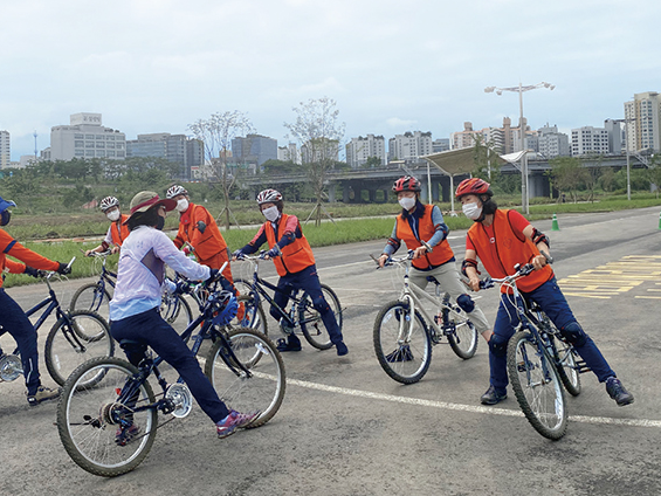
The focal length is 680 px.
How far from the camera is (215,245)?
8221 millimetres

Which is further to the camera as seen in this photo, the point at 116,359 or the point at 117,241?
the point at 117,241

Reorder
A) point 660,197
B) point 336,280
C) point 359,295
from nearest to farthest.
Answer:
point 359,295, point 336,280, point 660,197

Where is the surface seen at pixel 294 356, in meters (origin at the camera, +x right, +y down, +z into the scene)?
(-0.42, 1.23, 7.71)

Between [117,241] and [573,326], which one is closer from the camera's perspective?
[573,326]

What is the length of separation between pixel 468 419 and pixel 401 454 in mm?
995

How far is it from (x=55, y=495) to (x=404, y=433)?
249cm

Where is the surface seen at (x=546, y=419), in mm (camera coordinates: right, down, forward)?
(1554, 1238, 5049)

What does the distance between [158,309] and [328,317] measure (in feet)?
10.5

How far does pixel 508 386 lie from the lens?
634cm

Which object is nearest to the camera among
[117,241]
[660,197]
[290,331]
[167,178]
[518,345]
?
[518,345]

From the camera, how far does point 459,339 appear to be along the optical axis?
7425 millimetres

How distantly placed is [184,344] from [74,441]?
94 centimetres

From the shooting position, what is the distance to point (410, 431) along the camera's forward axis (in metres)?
5.19

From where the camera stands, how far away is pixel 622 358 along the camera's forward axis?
24.4 feet

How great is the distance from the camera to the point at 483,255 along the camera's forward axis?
5.82m

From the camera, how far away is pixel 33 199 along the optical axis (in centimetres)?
5417

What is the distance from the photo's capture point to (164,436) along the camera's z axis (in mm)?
5084

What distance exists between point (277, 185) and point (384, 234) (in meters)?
45.3

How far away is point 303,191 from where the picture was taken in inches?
2562

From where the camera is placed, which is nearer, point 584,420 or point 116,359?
point 116,359

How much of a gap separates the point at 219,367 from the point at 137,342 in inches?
34.1

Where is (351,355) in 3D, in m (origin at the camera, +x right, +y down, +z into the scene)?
(0.23, 1.21, 7.71)
